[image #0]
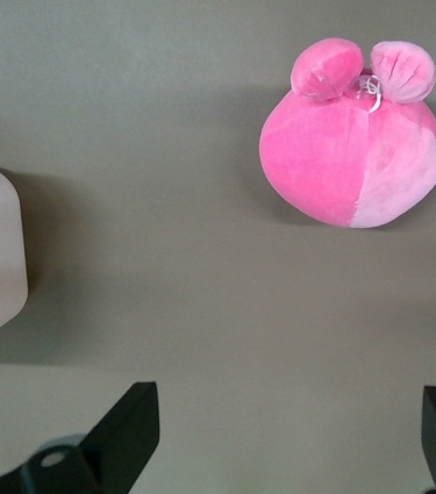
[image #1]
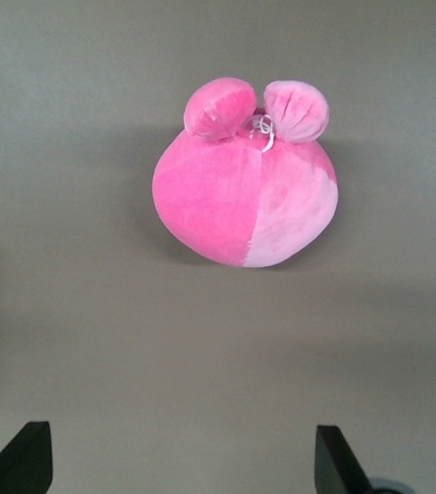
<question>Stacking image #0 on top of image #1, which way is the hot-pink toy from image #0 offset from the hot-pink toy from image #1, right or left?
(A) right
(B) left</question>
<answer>A</answer>
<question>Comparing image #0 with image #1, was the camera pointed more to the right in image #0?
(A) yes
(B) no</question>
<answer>B</answer>
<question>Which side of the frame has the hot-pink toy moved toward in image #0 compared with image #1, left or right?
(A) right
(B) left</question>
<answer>A</answer>
